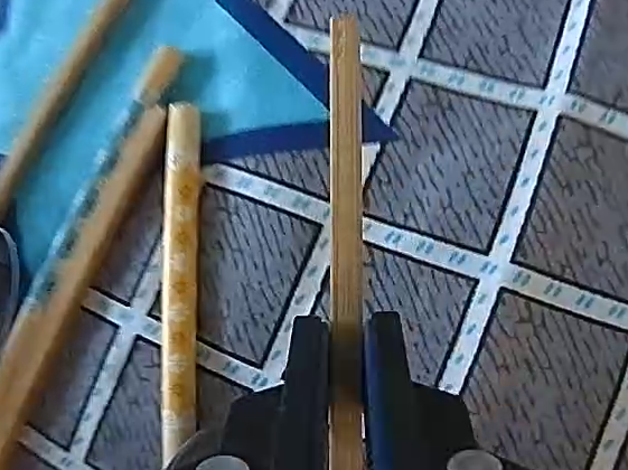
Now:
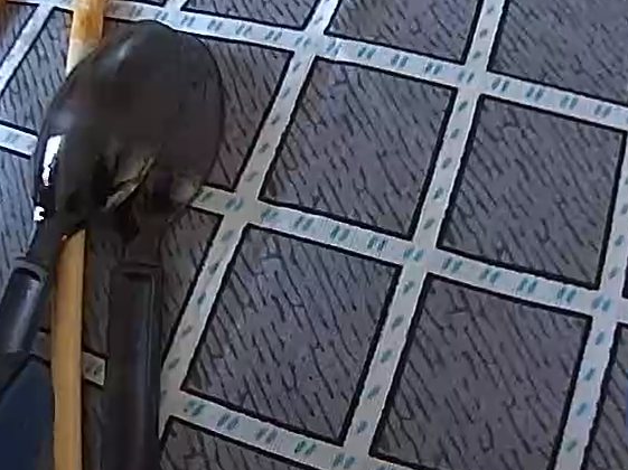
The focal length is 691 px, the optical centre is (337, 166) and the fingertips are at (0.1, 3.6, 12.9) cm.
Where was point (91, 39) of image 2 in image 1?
[186, 416]
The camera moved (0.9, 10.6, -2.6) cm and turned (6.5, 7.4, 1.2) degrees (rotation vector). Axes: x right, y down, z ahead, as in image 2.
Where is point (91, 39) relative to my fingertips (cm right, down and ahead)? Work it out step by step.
Match in image 1: (186, 416)
Lens distortion: large, but it has little effect on this depth
Without the rotation = (186, 416) rotated by (-6.5, -7.4, -1.2) degrees = (85, 525)
Shift in y = 525 − 39 = 486 px
Pixels from centre = 525 − 166 = 359 px
Depth = (focal length × move down − pixels from centre × move ahead) / shift = (691 × 10.6 − 359 × (-2.6)) / 486 = (7324.6 − (-933.4)) / 486 = 8258 / 486 = 17.0 cm
Right of the camera ≈ -6.4 cm
Down from the camera ≈ -3.3 cm
Offset = (right, down, depth) − fingertips = (-6.4, -3.3, 17.0) − (0.1, 3.6, 12.9) = (-6.5, -6.9, 4.1) cm
Between the fingers? no
